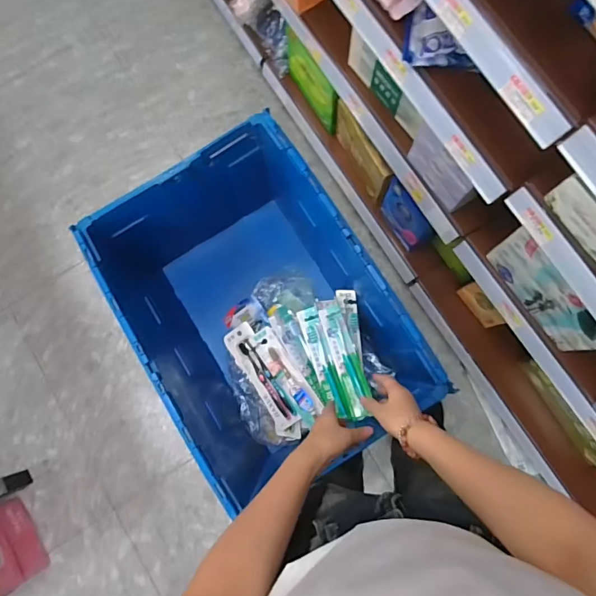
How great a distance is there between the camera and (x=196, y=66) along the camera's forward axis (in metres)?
1.622

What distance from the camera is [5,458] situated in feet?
4.813

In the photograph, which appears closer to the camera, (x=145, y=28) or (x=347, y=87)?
(x=347, y=87)

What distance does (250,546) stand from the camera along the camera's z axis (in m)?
0.418

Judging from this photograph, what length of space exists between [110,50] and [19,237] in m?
0.799

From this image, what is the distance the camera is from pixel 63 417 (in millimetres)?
1487

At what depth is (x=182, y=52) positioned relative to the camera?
64.21 inches

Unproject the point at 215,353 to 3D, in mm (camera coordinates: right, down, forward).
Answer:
(-193, 131, 1004)

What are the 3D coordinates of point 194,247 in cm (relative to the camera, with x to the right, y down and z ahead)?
(-24.8, -12.1, 103.2)

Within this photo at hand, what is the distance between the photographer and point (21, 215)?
1.543 m

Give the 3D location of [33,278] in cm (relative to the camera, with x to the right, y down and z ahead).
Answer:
(-95.0, -7.1, 154.8)

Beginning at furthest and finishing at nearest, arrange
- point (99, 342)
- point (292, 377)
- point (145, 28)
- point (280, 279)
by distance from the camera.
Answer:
point (145, 28), point (99, 342), point (280, 279), point (292, 377)

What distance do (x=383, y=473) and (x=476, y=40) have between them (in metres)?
1.181

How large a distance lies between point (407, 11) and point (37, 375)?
1.540 m

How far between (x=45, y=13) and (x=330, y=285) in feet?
5.514

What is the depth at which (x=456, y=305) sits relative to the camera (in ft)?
4.300

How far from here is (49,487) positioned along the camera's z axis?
1.436 meters

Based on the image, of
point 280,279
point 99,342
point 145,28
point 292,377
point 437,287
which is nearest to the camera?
point 292,377

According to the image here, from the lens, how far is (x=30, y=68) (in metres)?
1.655

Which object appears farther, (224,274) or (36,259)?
(36,259)

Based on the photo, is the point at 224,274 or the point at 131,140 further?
the point at 131,140

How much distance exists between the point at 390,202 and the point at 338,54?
1.312ft

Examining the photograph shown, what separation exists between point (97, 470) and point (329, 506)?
1.198m
